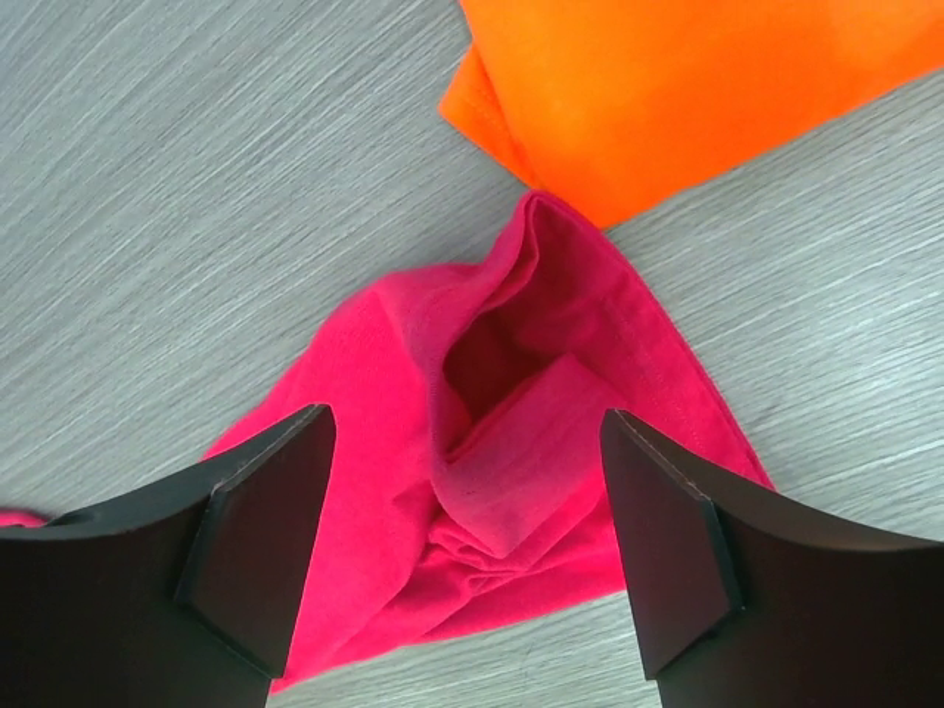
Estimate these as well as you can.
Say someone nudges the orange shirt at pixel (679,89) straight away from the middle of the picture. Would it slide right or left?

Right.

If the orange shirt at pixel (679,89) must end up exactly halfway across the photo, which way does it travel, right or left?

Left.

